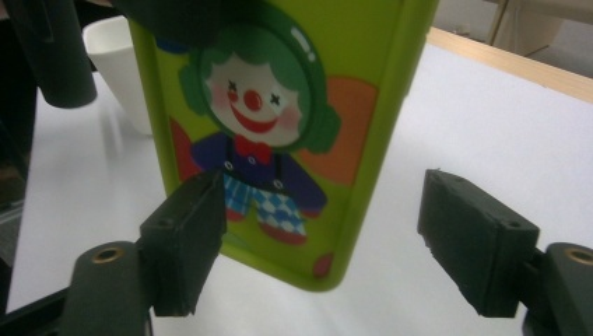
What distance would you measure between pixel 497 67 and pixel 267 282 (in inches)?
15.86

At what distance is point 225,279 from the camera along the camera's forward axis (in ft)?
0.651

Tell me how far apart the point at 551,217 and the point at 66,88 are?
0.322 metres

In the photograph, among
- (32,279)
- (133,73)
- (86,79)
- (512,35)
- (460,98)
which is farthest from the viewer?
(512,35)

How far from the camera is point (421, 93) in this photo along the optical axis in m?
0.335

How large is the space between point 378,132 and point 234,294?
0.497 ft

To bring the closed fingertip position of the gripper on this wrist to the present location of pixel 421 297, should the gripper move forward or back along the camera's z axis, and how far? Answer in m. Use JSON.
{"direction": "forward", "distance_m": 0.067}

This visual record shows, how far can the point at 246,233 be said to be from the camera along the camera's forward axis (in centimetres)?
12.7

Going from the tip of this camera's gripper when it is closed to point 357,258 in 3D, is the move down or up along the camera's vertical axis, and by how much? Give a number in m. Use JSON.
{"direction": "down", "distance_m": 0.053}

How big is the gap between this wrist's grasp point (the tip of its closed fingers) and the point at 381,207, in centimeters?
13.1

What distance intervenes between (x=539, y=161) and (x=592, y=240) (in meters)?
0.074

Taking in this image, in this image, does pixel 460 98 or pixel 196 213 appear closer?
pixel 196 213

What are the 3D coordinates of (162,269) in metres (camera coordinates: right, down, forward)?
(-0.029, 0.022, 0.065)

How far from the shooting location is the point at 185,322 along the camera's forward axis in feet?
0.591

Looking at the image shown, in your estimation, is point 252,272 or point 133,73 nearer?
point 252,272

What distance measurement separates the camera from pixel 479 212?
0.073m

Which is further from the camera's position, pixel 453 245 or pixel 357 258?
pixel 357 258

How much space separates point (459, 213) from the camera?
79 mm

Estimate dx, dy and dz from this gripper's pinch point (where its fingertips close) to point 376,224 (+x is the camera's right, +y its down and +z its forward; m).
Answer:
(0.049, 0.034, 0.106)

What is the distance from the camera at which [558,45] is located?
178.5 centimetres

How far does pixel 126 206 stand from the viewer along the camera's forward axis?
252 millimetres

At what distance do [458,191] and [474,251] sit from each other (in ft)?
0.054

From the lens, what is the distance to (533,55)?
5.698 feet

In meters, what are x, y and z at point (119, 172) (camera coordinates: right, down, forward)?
(-0.165, 0.005, 0.283)

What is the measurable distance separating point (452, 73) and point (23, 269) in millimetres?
447

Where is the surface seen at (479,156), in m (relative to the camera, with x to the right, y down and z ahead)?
(0.156, -0.010, 0.258)

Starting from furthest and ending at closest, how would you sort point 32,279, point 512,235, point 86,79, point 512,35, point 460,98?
point 512,35 > point 460,98 > point 32,279 > point 86,79 > point 512,235
